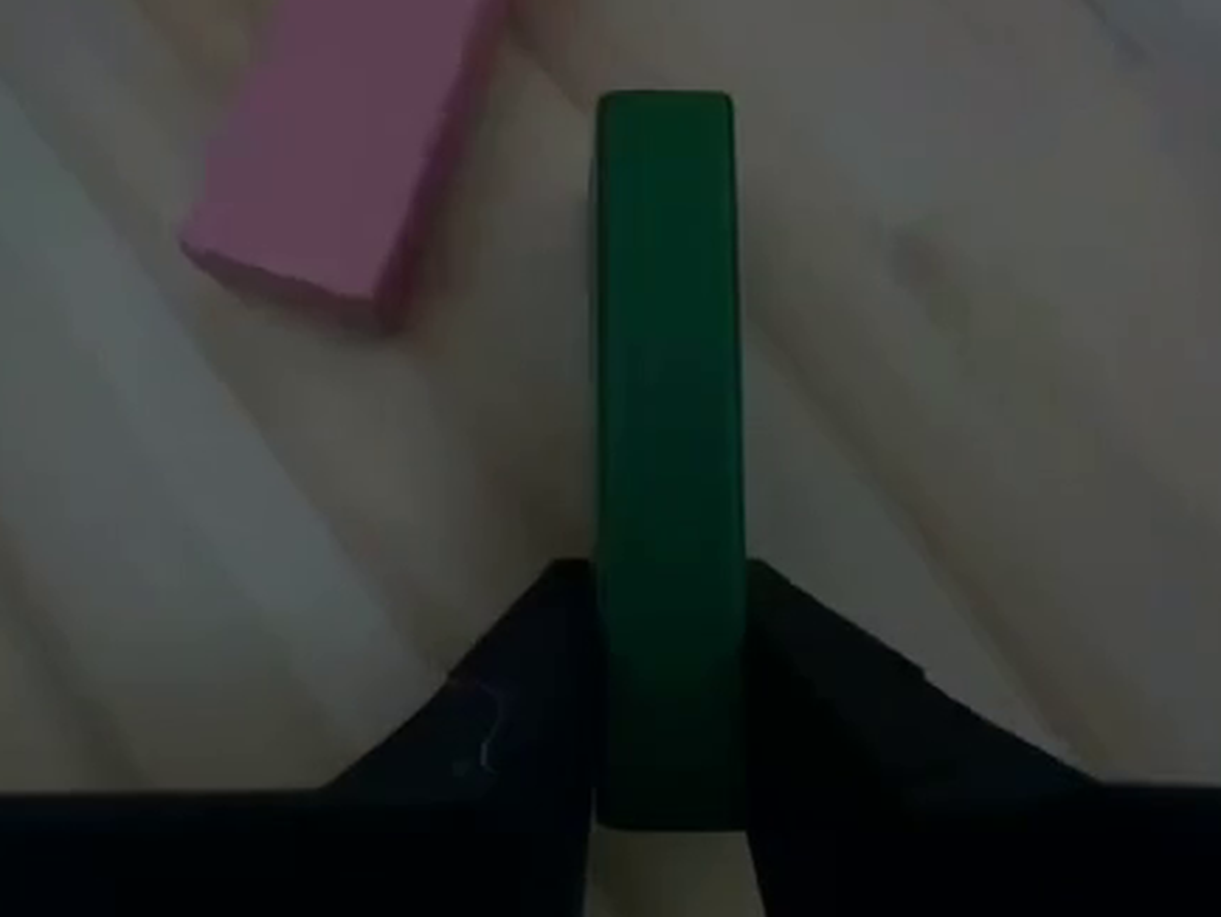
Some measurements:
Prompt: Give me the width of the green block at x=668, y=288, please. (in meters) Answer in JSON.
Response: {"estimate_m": 0.013}

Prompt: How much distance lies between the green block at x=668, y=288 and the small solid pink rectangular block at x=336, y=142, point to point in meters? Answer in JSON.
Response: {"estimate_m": 0.042}

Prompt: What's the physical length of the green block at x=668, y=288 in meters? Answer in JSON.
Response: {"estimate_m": 0.068}

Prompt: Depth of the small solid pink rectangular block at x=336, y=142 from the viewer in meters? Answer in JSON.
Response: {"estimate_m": 0.100}

